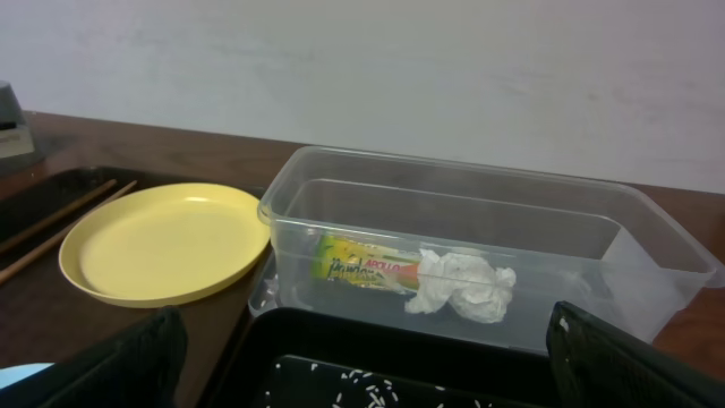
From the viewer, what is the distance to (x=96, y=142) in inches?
22.38

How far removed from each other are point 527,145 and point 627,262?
304mm

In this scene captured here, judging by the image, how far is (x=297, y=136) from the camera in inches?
24.52

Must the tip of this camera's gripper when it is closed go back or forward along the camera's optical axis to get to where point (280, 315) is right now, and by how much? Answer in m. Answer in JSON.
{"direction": "forward", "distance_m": 0.164}

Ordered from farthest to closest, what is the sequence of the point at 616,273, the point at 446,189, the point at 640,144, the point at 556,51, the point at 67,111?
1. the point at 67,111
2. the point at 640,144
3. the point at 556,51
4. the point at 446,189
5. the point at 616,273

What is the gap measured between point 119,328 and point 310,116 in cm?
41.5

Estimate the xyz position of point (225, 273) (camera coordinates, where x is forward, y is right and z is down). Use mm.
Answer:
(333, -121, 65)

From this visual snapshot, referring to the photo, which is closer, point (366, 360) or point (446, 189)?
point (366, 360)

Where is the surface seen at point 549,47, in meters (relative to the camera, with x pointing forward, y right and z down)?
(0.515, 0.270, -0.219)

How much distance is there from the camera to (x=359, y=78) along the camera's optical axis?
1.855 ft

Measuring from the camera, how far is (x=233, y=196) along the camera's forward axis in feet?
1.386

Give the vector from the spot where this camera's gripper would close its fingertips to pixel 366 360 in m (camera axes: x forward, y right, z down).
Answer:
(0.170, 0.005, 0.079)

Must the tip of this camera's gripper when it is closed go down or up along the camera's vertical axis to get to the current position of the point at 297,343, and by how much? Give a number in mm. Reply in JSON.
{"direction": "down", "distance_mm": 69}

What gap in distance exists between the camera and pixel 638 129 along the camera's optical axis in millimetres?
555

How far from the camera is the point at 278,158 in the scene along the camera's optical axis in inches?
22.35

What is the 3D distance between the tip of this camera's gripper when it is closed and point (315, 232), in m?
0.160

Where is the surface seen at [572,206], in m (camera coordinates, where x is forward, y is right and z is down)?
(0.346, 0.202, 0.004)

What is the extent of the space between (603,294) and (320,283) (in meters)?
0.200

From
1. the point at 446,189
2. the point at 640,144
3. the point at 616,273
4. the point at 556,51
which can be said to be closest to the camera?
the point at 616,273

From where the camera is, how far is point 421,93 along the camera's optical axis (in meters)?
0.566

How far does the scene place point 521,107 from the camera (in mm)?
559

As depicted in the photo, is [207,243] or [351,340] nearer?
[351,340]

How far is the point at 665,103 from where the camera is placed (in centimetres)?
53.3

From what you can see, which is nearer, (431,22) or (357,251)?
(357,251)

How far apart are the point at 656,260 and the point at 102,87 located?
0.786 metres

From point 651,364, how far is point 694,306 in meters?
0.409

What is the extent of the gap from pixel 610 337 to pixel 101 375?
0.322 ft
